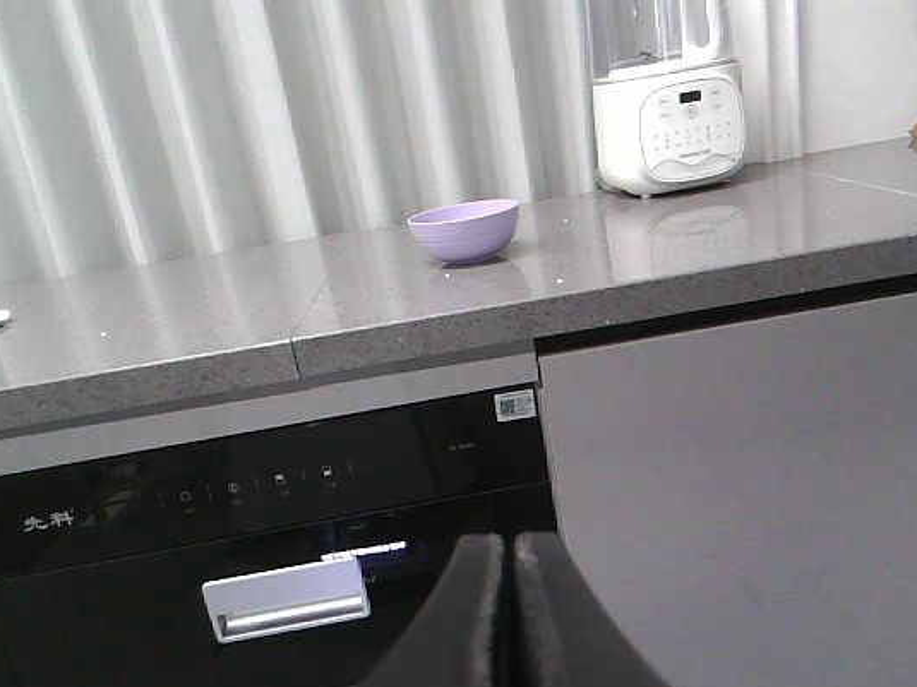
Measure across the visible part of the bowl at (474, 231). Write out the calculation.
Actual size: about 11.3 cm
Edge pixels: (417, 240), (514, 226)
Size in pixels = sqrt((514 - 417)^2 + (240 - 226)^2) = 98 px
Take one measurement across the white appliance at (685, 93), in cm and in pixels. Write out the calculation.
Actual size: about 21.4 cm
Edge pixels: (593, 99), (740, 91)
Size in pixels = sqrt((740 - 593)^2 + (99 - 91)^2) = 147 px
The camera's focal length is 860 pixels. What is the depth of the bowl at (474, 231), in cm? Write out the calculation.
Depth = focal length * actual size / size in pixels = 860 * 11.3 / 98 = 99.2 cm
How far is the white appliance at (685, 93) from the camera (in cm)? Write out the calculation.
Depth = focal length * actual size / size in pixels = 860 * 21.4 / 147 = 125.2 cm
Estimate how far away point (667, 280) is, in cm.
81.7
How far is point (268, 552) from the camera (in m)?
0.91
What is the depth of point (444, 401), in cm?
86.1
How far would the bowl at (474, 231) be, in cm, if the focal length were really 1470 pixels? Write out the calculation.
Depth = focal length * actual size / size in pixels = 1470 * 11.3 / 98 = 169.5 cm
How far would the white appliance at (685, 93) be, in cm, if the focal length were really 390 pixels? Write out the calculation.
Depth = focal length * actual size / size in pixels = 390 * 21.4 / 147 = 56.8 cm
